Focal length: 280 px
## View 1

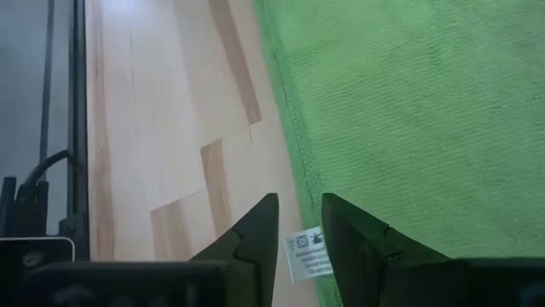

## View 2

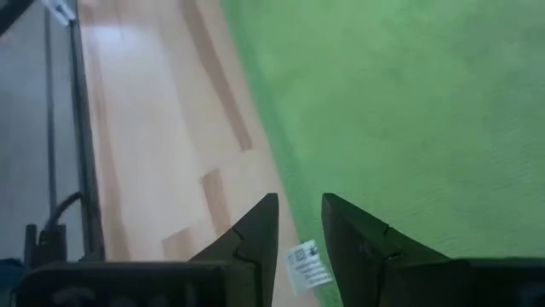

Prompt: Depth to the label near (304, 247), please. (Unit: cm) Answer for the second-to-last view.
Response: About 13.2 centimeters.

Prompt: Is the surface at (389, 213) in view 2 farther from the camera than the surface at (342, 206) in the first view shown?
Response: Yes.

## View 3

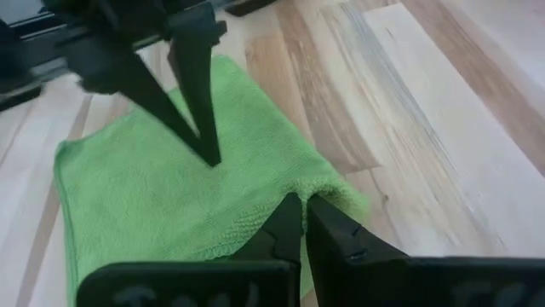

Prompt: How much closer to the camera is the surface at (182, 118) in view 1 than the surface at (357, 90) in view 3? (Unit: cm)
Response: 6.2 centimeters.

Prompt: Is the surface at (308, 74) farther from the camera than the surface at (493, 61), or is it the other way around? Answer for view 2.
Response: The surface at (308, 74).

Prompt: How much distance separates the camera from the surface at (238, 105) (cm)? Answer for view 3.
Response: About 24.9 centimeters.

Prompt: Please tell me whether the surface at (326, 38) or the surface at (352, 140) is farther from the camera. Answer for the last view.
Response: The surface at (326, 38).

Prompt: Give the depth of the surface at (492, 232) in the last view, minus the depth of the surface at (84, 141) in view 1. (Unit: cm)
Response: -5.0 centimeters.

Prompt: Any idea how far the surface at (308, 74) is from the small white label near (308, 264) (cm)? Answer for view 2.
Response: About 11.0 centimeters.

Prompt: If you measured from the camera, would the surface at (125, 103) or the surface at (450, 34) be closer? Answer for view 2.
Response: The surface at (450, 34).

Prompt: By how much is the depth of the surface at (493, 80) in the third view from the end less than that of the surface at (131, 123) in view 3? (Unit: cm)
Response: 14.3 centimeters.

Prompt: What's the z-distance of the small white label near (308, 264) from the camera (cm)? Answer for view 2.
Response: About 14.4 centimeters.

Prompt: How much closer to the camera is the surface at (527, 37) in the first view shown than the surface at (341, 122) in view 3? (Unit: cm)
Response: 11.0 centimeters.

